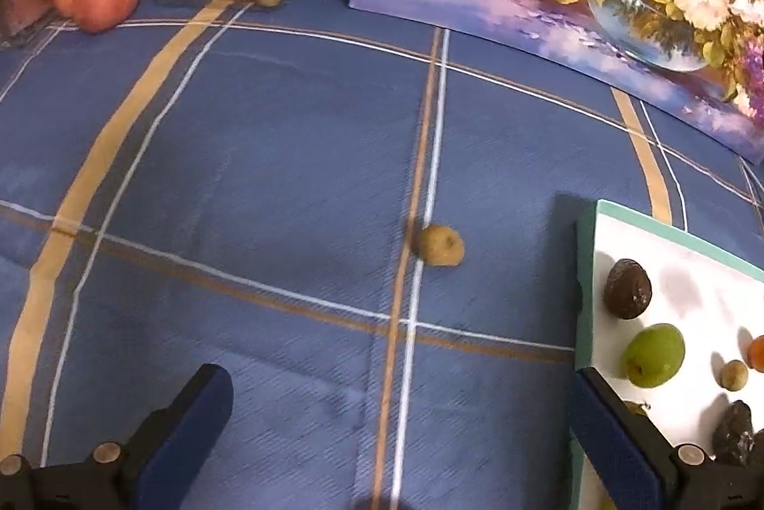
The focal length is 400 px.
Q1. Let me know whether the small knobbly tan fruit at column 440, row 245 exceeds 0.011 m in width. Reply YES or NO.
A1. YES

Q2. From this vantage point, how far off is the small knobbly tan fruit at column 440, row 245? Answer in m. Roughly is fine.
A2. approximately 0.22 m

